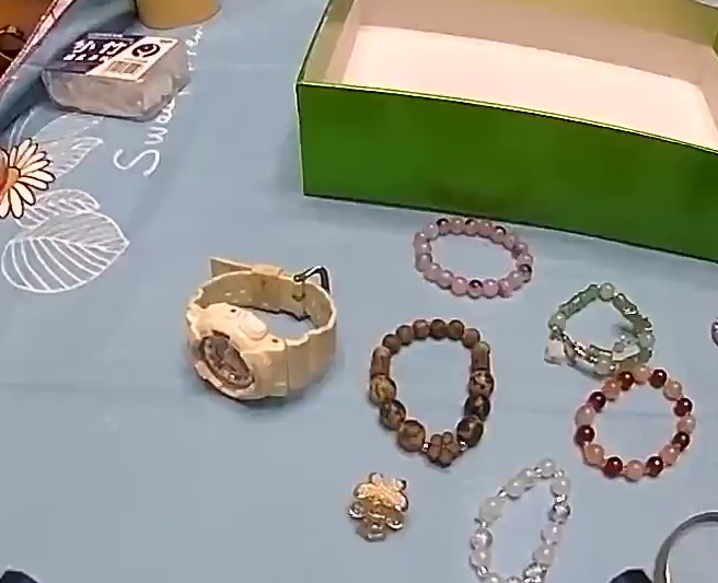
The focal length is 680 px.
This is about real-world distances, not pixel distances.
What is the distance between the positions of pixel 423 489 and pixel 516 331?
0.093 m

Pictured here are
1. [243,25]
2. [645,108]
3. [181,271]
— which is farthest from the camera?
[243,25]

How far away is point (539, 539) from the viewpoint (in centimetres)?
24.5

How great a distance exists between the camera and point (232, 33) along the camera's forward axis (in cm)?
48.8

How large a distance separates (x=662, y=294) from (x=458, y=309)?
0.374ft

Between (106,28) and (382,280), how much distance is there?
313mm

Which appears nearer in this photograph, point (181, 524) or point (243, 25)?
point (181, 524)

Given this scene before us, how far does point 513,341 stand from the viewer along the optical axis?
30.7cm

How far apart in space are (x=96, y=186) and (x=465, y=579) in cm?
29.3

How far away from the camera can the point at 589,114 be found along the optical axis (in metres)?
0.427

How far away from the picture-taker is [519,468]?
0.265m

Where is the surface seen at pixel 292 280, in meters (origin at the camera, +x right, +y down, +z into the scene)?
(-0.029, -0.005, 0.299)

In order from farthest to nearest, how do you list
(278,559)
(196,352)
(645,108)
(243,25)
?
(243,25), (645,108), (196,352), (278,559)

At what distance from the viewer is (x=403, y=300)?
32.1 cm

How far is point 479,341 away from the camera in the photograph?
0.300 meters

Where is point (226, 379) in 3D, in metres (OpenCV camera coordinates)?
(-0.056, 0.036, 0.276)

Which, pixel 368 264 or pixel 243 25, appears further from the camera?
pixel 243 25

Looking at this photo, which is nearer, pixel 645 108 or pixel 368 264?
pixel 368 264

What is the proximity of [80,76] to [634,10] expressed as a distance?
38.8 centimetres

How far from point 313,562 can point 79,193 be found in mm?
254

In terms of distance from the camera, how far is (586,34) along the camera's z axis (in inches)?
18.14

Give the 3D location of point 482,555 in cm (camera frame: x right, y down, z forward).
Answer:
(4.8, 9.9, 24.0)

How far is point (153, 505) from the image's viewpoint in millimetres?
250
